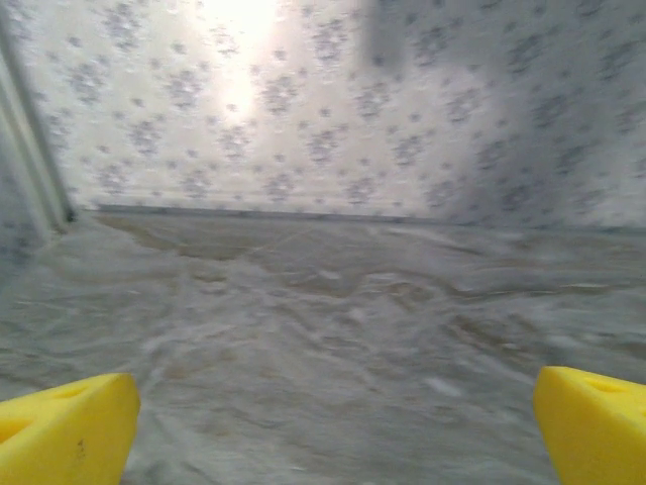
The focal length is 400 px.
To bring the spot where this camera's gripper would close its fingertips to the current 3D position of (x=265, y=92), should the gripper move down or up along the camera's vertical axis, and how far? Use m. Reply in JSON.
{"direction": "up", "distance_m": 0.220}

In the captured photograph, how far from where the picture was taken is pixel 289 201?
0.575m

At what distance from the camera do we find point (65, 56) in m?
0.455

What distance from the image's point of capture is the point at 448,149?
53.7 centimetres

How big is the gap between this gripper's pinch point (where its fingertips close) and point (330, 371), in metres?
0.285

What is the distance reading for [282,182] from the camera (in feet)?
1.827

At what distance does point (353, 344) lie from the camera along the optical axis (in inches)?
15.44

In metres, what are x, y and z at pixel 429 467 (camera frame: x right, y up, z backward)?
(0.078, -0.172, -0.302)

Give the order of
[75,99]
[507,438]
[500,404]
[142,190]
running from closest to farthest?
1. [507,438]
2. [500,404]
3. [75,99]
4. [142,190]

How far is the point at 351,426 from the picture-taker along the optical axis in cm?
32.4

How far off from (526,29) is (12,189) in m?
0.647

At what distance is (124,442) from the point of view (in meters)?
0.089

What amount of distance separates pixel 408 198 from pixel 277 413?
362 mm

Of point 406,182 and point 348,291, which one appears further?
point 406,182

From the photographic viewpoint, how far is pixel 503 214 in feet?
1.970

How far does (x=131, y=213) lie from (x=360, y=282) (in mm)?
339

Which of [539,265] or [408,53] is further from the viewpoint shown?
[539,265]

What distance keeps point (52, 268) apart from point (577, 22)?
667 millimetres

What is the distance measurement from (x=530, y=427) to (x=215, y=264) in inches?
14.30

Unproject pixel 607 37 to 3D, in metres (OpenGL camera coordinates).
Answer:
(0.329, 0.242, -0.462)

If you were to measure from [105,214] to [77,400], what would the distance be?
1.796 ft

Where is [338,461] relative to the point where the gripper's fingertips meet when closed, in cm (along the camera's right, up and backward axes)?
(0.7, -13.2, -20.8)

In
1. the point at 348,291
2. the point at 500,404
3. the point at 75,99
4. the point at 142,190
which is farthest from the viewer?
the point at 142,190

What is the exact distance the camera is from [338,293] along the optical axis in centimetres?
44.9

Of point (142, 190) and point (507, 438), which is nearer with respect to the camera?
point (507, 438)

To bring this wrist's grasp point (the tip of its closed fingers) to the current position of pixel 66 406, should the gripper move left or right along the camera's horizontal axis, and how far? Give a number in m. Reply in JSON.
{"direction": "left", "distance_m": 0.050}

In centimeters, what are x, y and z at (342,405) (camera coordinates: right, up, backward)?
(1.3, -13.9, -33.9)
